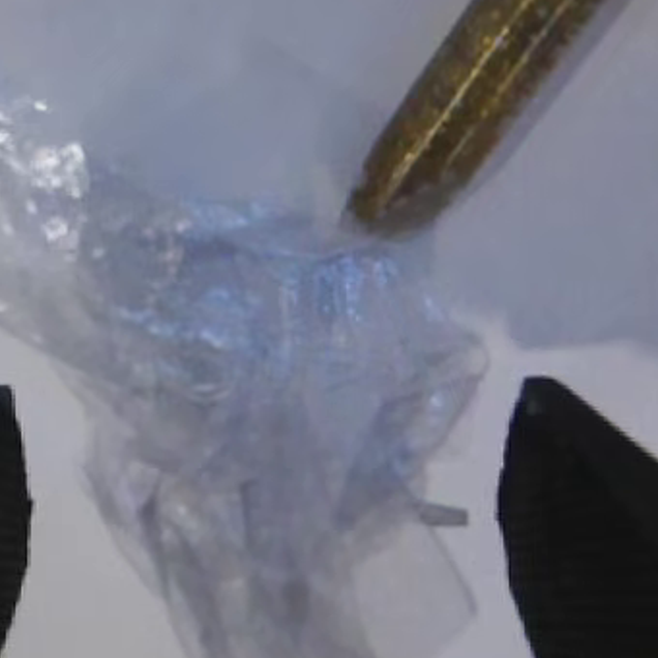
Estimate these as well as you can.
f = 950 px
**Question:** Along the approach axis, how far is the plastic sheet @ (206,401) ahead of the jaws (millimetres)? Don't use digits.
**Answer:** Thirty-three millimetres.

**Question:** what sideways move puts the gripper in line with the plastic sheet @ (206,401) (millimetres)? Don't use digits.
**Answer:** Left by eight millimetres.

